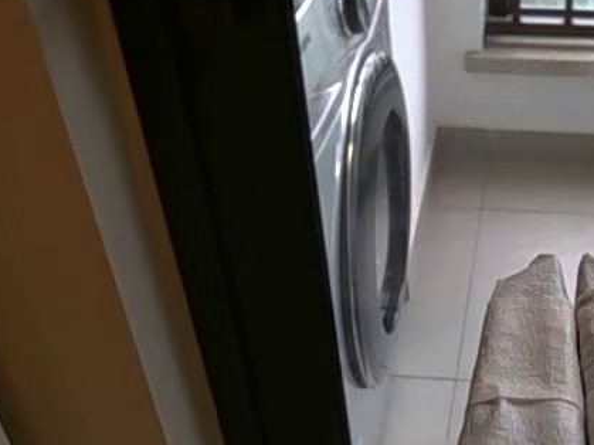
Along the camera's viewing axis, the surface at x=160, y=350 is 69.5 cm out.
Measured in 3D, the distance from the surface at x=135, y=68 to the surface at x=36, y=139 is 8.8 cm.
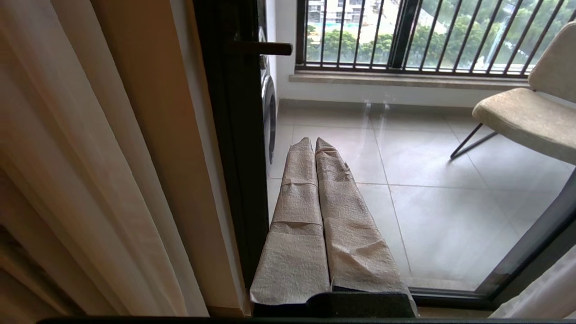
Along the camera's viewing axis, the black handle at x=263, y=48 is 47.7 cm out.
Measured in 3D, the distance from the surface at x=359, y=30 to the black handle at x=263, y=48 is 167.7 cm.
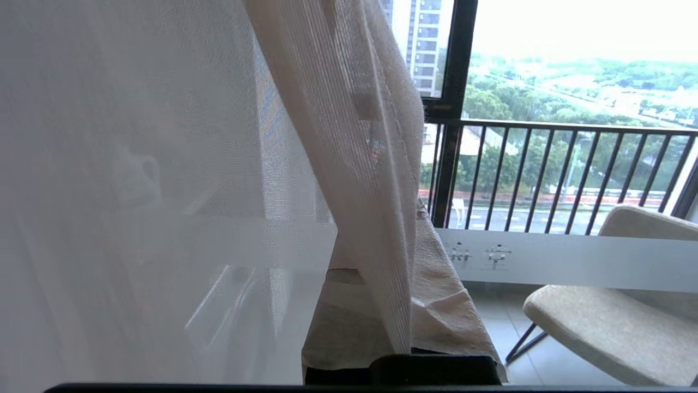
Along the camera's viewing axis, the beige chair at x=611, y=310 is 153.3 cm out.
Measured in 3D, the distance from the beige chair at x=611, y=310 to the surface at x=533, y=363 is 42.3 cm.
